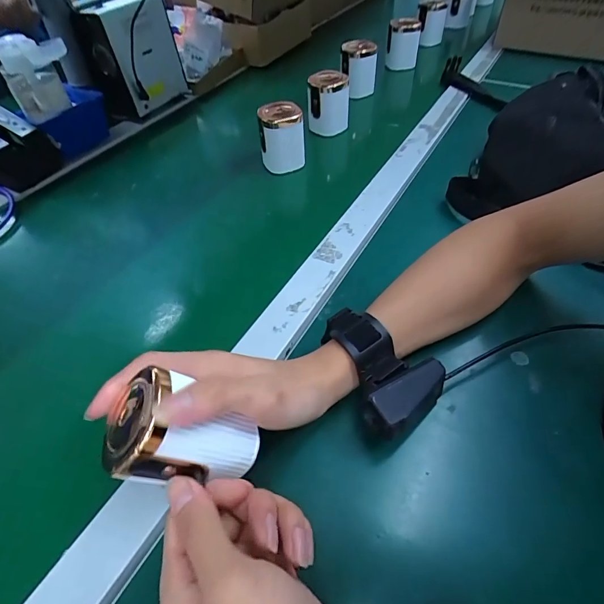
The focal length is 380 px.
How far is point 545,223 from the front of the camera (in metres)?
0.306

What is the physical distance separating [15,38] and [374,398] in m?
0.604

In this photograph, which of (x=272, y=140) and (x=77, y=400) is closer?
(x=272, y=140)

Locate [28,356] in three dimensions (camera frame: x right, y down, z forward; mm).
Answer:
(-463, 91, 648)

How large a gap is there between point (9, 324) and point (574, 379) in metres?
0.757

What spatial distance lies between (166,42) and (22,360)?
56.8cm

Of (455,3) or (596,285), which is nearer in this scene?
(596,285)

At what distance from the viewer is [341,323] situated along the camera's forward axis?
0.285m

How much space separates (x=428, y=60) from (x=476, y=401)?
810 millimetres

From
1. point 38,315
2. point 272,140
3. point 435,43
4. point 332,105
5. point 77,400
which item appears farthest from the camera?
point 435,43

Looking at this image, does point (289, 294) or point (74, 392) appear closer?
point (289, 294)

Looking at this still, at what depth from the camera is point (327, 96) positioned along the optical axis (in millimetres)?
537

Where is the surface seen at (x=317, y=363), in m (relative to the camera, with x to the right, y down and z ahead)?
(0.011, 0.044, 0.273)

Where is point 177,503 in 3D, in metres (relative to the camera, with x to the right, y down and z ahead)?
(-0.065, 0.105, 0.199)

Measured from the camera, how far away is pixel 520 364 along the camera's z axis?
31.8 cm

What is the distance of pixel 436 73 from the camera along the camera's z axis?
0.881m

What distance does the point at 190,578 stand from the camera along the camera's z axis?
17.6cm

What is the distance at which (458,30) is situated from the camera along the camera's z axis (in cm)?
92.0

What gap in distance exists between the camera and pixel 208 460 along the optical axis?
213 millimetres

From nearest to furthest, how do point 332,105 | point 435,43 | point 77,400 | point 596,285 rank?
point 596,285 → point 332,105 → point 77,400 → point 435,43

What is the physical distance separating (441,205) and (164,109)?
50.4 centimetres

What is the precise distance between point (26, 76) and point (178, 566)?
0.603 metres

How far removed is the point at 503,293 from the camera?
0.328 metres
